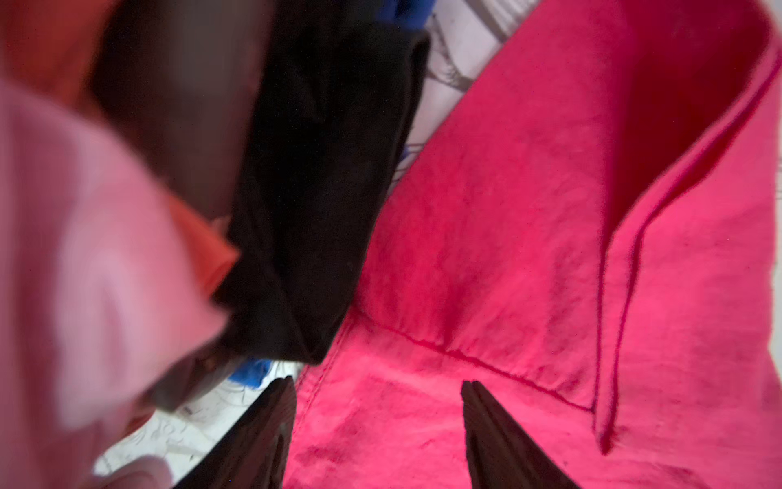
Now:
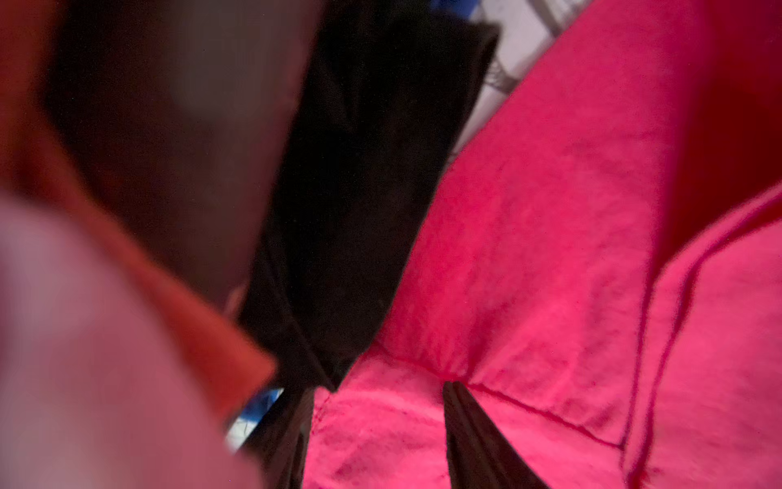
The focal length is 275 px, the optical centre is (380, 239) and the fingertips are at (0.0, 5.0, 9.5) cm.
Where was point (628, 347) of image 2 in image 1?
[589, 313]
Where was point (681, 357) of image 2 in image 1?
[637, 319]
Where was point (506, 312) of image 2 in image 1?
[477, 283]
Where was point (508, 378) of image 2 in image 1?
[482, 345]
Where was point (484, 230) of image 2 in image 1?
[452, 211]
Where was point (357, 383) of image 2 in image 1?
[345, 351]
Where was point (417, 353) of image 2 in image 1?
[397, 322]
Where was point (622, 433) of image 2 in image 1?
[591, 396]
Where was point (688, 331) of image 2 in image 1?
[640, 295]
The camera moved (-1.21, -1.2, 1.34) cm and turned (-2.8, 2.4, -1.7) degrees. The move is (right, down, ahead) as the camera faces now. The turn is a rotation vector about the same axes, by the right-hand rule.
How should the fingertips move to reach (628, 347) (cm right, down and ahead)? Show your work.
In image 1: (589, 313)
Lens distortion: small
Corrected for the turn = (589, 313) rotated by (2.8, -2.4, 1.7) degrees = (567, 303)
Parallax in x = 567 − 628 = -61 px
Pixels from centre = 567 − 380 = 187 px
Depth = (focal length × move right − pixels from centre × move ahead) ÷ parallax = (275 × (-1.21) − 187 × 1.34) ÷ (-61) = (-332.75 − 250.58) ÷ (-61) = -583.33 ÷ (-61) = 9.6 cm
Right of the camera ≈ 8.7 cm
Down from the camera ≈ 3.5 cm
Offset = (right, down, depth) − fingertips = (8.7, 3.5, 9.6) − (0.0, 5.0, 9.5) = (8.7, -1.5, 0.1) cm
Between the fingers? no
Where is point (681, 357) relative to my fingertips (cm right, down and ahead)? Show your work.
In image 1: (637, 319)
Lens distortion: small
Corrected for the turn = (637, 319) rotated by (2.8, -2.4, 1.7) degrees = (611, 309)
Parallax in x = 611 − 681 = -70 px
Pixels from centre = 611 − 380 = 231 px
Depth = (focal length × move right − pixels from centre × move ahead) ÷ parallax = (275 × (-1.21) − 231 × 1.34) ÷ (-70) = (-332.75 − 309.54) ÷ (-70) = -642.29 ÷ (-70) = 9.2 cm
Right of the camera ≈ 10.1 cm
Down from the camera ≈ 3.7 cm
Offset = (right, down, depth) − fingertips = (10.1, 3.7, 9.2) − (0.0, 5.0, 9.5) = (10.1, -1.3, -0.3) cm
Between the fingers? no
